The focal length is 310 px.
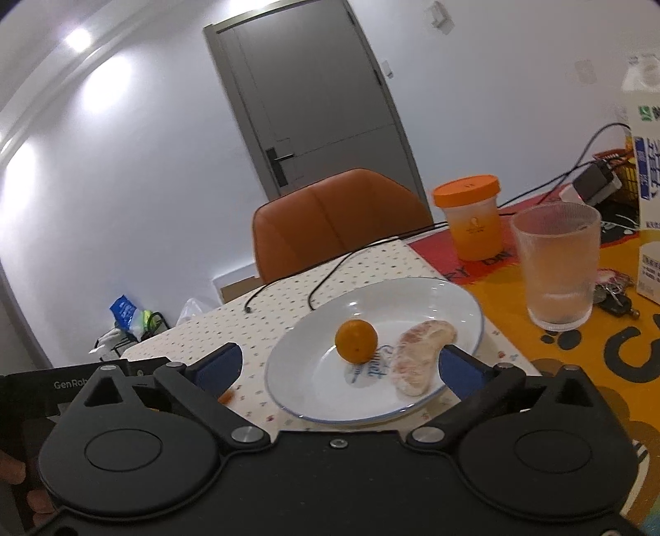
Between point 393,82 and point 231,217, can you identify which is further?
point 231,217

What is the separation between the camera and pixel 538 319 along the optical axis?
240 mm

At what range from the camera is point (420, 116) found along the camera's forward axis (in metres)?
1.359

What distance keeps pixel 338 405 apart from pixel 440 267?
0.270m

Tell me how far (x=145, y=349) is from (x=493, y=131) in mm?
1187

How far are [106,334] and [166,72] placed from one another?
176.6 cm

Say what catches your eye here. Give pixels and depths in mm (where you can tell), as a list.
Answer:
- orange-lidded jar (472, 217): 382 mm
- ribbed glass (557, 264)
- milk carton (644, 173)
- white plate (314, 396): 265 mm

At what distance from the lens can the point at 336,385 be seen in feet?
0.902

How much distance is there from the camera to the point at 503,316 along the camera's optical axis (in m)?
0.280

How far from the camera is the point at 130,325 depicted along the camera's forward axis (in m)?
1.619

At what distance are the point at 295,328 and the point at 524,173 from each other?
88.4 cm

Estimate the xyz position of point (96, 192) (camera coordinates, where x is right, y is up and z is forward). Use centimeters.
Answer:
(-162.6, 53.5, 153.1)

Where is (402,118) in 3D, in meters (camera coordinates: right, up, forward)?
(0.364, 0.888, 1.591)

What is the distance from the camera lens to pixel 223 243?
175.3cm

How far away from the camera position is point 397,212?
79.4cm

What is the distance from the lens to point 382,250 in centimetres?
58.2

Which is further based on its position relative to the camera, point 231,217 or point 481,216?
point 231,217

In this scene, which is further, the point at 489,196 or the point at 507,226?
the point at 507,226
